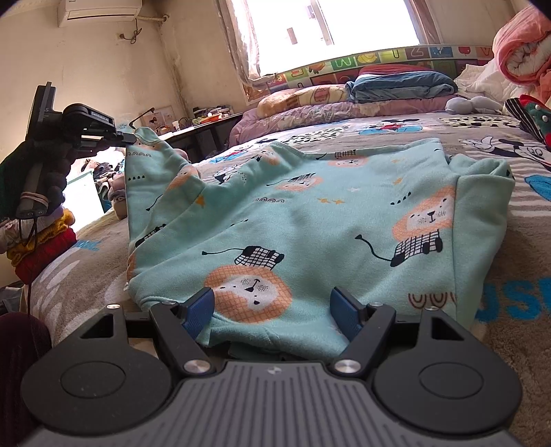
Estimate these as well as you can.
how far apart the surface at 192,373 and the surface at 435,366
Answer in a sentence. The surface at 192,373 and the surface at 435,366 sit about 63 mm from each other.
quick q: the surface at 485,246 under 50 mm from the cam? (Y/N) N
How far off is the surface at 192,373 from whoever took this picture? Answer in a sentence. In this image, the depth of the surface at 192,373 is roughly 55 mm.
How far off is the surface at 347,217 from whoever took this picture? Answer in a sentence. The camera sees the surface at 347,217 at a depth of 223 mm.
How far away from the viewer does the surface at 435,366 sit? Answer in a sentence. The surface at 435,366 has a depth from the camera of 51 mm.
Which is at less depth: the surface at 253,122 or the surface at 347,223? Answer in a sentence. Between the surface at 253,122 and the surface at 347,223, the lens is nearest to the surface at 347,223.
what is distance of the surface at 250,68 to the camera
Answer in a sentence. The surface at 250,68 sits 1625 mm from the camera.
